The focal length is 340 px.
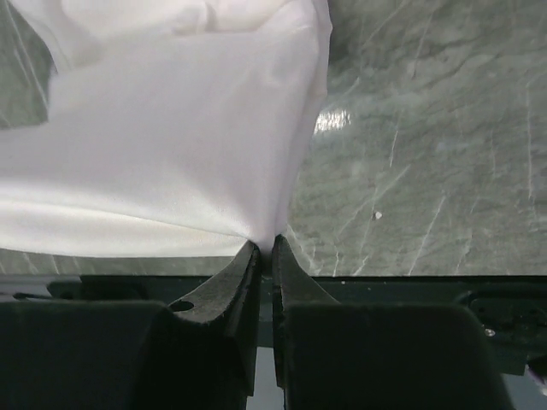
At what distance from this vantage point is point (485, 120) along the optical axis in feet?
0.783

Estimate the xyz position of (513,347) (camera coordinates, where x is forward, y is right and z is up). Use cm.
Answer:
(32.7, 22.9, -14.1)

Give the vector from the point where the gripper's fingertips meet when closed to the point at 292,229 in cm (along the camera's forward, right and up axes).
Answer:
(19.2, 1.8, -0.8)

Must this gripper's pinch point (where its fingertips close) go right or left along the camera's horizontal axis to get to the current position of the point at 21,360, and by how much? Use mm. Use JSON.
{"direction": "left", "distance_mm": 18}

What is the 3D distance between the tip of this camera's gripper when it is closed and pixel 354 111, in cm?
15.9

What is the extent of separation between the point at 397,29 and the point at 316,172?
127 millimetres

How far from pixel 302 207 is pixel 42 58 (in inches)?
11.57

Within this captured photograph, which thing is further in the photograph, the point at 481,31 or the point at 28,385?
the point at 481,31

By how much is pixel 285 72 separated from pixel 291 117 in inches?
1.13

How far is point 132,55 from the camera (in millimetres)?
273

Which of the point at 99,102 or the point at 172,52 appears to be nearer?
the point at 172,52

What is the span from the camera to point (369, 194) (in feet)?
0.972

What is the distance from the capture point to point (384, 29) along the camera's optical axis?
0.229m

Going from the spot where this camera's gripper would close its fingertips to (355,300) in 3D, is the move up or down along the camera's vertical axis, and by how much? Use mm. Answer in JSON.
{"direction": "down", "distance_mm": 86}

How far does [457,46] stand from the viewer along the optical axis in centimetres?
22.1

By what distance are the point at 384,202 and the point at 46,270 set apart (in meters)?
0.536

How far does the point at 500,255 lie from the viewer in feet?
0.948

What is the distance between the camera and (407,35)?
8.93 inches

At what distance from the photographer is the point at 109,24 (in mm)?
272

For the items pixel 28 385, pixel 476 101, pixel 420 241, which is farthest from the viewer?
pixel 420 241

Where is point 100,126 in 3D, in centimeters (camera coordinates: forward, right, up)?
(27.0, -14.5, 6.2)

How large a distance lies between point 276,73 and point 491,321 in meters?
0.302

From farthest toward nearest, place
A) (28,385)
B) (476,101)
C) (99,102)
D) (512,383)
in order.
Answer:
(512,383), (99,102), (476,101), (28,385)

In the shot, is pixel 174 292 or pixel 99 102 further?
pixel 174 292

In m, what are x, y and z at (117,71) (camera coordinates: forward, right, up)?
(0.277, -0.135, 0.110)

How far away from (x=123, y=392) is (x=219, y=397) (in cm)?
3.8

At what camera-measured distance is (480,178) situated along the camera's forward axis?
26.0cm
